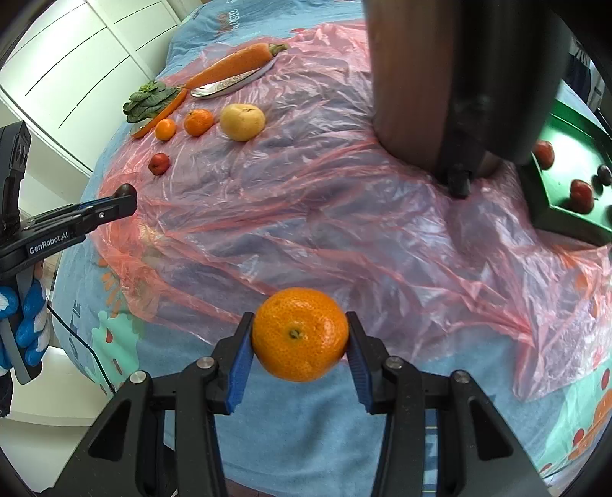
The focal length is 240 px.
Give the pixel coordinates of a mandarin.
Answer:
[300,335]

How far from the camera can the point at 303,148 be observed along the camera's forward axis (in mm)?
210

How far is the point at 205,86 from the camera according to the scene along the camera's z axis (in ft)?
1.170

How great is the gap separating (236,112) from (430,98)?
199 mm

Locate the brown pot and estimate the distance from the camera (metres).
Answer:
(413, 84), 0.113 metres

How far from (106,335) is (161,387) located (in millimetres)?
270

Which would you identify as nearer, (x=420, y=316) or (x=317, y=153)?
(x=420, y=316)

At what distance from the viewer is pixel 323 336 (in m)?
0.094

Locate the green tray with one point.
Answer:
[551,199]

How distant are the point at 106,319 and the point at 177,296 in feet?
0.524

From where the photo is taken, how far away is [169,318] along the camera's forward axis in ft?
0.622

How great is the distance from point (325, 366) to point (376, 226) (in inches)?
3.96

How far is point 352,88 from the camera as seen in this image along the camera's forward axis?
0.703ft

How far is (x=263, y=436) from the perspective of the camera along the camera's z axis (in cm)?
13.7

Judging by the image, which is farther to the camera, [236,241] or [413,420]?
[236,241]

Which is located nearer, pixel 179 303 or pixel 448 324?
pixel 448 324

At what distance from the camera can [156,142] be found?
0.332 meters

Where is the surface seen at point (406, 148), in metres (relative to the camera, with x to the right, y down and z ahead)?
(0.091, -0.091, 0.170)

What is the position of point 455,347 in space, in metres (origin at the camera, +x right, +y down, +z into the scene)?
(0.099, 0.058, 0.118)

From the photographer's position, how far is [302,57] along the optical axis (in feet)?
0.948
